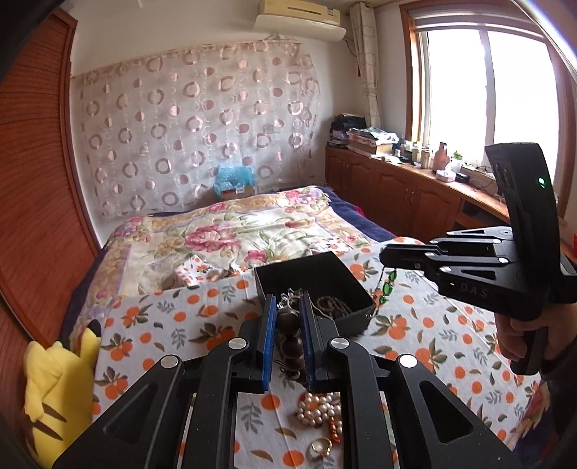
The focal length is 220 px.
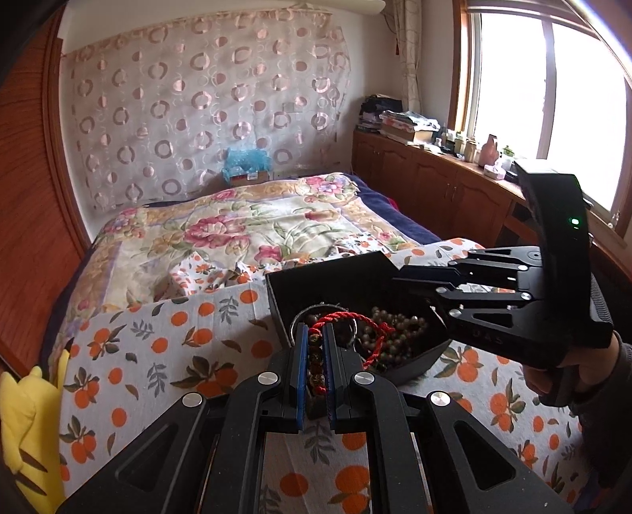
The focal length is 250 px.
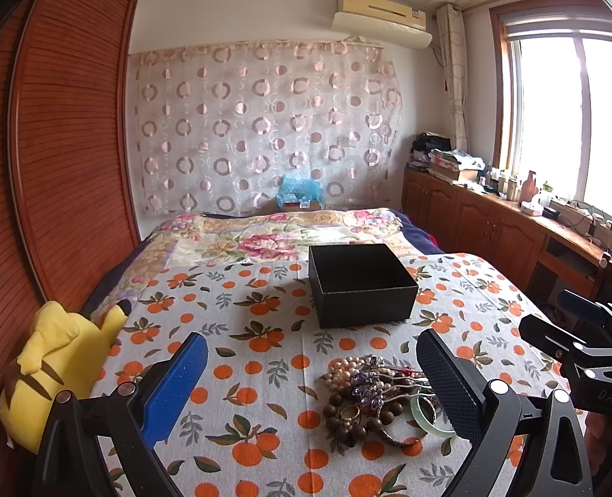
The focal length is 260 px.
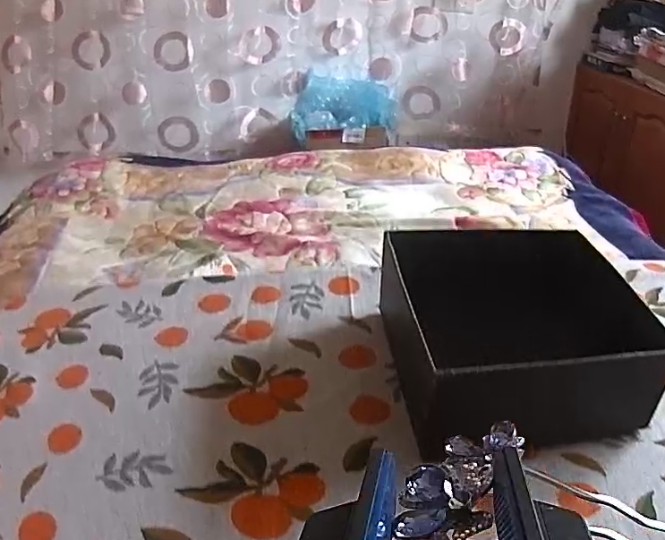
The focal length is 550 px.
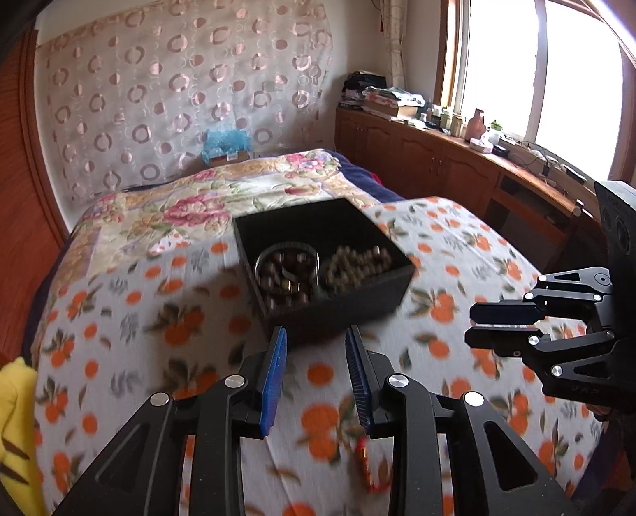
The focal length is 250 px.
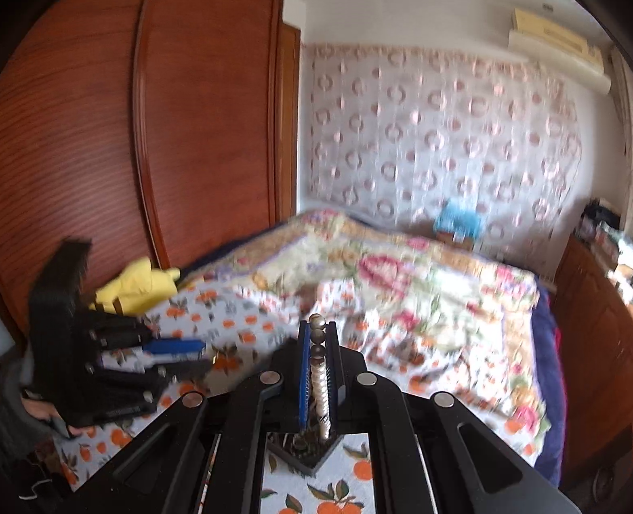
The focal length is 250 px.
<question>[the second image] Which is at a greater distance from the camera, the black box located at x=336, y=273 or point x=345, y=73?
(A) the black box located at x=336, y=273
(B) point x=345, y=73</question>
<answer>B</answer>
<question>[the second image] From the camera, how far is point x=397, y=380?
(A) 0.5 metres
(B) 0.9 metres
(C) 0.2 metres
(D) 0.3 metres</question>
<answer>C</answer>
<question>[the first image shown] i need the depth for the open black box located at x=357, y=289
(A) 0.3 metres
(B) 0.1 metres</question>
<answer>A</answer>
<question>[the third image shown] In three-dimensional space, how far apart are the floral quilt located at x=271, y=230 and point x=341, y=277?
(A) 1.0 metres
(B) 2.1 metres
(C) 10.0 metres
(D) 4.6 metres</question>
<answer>A</answer>
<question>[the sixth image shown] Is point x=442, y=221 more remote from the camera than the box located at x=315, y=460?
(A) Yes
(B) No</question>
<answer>A</answer>
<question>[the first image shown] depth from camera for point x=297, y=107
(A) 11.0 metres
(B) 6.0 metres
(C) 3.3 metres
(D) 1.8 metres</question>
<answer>D</answer>
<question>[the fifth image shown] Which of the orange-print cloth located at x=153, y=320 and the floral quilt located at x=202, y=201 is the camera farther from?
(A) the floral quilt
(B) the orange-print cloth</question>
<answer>A</answer>
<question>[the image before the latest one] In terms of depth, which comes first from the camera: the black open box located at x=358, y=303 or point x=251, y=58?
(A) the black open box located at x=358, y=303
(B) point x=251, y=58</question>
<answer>A</answer>
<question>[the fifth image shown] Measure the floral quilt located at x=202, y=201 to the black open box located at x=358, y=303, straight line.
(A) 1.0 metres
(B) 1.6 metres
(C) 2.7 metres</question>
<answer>A</answer>
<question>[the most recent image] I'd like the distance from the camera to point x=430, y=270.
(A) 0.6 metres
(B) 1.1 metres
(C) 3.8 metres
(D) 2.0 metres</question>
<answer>B</answer>
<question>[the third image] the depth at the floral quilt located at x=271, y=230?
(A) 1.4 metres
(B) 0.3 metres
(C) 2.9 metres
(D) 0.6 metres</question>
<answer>A</answer>
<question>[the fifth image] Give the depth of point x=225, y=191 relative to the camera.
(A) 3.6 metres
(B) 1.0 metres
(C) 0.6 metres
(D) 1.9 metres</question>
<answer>B</answer>
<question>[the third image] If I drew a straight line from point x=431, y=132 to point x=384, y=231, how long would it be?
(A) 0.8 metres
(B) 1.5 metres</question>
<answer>B</answer>
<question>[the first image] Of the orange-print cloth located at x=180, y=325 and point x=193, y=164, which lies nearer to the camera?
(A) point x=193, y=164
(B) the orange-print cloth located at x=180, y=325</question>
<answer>B</answer>
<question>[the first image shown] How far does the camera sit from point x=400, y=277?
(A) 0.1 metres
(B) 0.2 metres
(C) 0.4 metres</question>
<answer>C</answer>
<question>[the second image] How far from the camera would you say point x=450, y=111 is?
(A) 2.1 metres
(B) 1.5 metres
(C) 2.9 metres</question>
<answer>B</answer>
